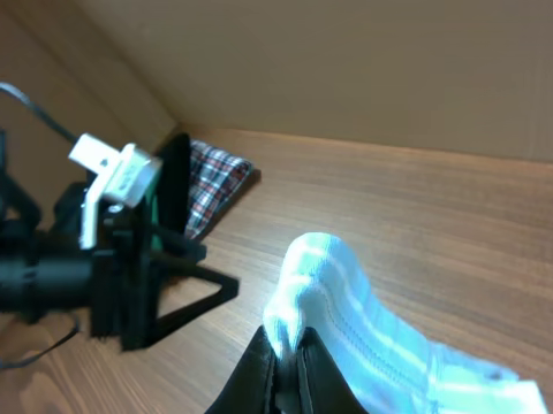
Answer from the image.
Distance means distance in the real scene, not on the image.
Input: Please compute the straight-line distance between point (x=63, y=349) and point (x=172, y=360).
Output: 264 mm.
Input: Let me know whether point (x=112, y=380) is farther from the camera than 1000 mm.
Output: No.
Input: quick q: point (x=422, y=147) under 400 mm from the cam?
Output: No.
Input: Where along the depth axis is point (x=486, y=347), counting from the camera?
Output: 367 mm.
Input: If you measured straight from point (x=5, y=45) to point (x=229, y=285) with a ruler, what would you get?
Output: 752 mm.
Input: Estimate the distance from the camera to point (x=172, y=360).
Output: 550 mm.
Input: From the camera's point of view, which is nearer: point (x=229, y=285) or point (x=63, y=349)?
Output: Point (x=229, y=285).
